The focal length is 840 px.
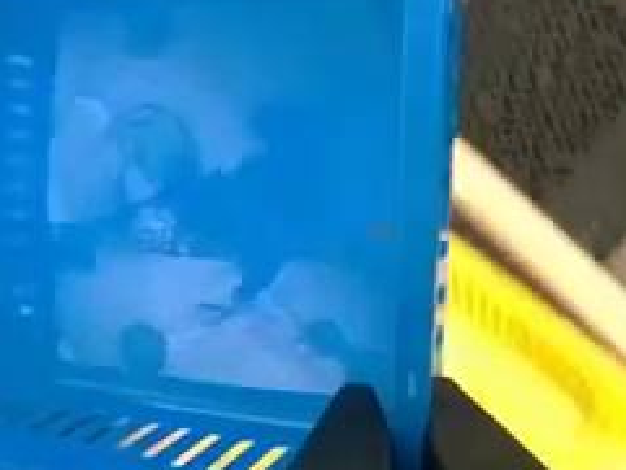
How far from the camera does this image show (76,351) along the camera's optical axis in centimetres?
18.6

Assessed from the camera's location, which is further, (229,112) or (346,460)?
(229,112)

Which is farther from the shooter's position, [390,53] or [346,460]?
[390,53]

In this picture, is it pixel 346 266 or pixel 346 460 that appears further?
pixel 346 266

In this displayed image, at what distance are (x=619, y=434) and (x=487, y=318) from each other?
75mm

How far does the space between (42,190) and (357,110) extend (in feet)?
0.248

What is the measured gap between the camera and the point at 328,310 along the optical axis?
16.6 centimetres

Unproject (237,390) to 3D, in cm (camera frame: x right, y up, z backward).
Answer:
(-1.6, -3.2, -17.3)

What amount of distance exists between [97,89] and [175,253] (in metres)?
0.041

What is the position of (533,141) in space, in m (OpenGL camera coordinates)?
(0.259, 0.109, -1.007)

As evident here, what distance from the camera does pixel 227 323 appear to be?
0.570 ft

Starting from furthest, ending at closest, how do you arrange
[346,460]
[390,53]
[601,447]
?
[601,447] → [390,53] → [346,460]

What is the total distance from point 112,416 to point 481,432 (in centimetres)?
10.7

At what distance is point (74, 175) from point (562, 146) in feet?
2.917

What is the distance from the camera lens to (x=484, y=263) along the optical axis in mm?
384

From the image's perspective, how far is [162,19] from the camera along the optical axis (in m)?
0.180

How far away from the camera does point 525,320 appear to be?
1.224 ft

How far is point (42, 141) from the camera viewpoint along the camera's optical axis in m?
0.190

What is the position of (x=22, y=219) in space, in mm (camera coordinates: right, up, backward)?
(-67, 3, -192)

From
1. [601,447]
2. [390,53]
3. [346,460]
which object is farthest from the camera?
[601,447]

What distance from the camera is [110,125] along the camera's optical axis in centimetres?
18.4

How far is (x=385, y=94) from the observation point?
162 mm

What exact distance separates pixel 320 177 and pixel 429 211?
0.249ft
